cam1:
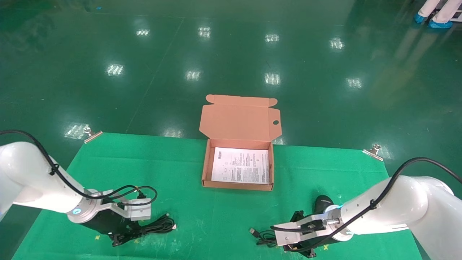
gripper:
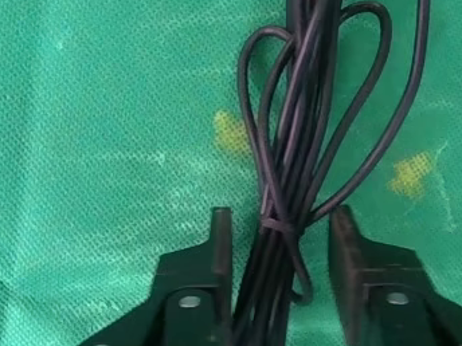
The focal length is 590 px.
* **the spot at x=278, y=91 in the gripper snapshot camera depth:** 16 cm.
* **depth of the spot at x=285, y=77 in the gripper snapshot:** 16 cm.
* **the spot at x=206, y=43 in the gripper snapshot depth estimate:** 16 cm.
